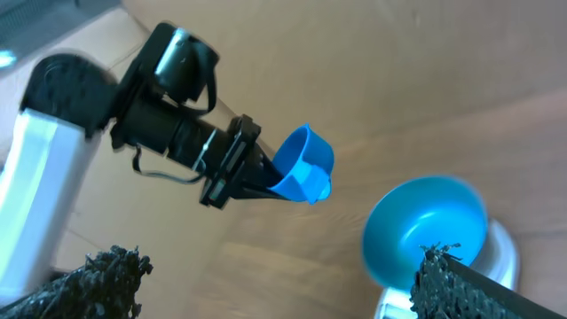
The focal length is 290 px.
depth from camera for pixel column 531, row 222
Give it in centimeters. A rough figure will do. 38 cm from the camera.
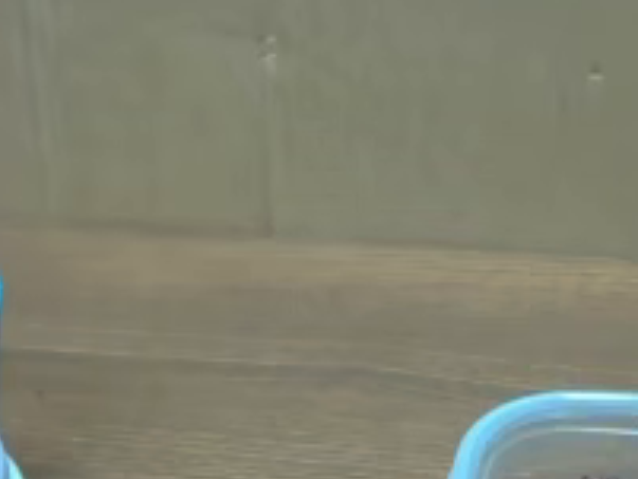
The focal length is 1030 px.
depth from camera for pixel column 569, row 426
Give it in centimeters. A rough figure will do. 34 cm from the camera.
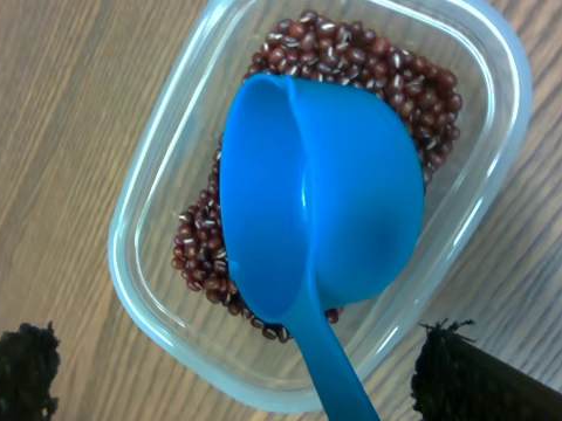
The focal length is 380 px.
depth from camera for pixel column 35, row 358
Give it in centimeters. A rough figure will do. 8 cm from the camera.
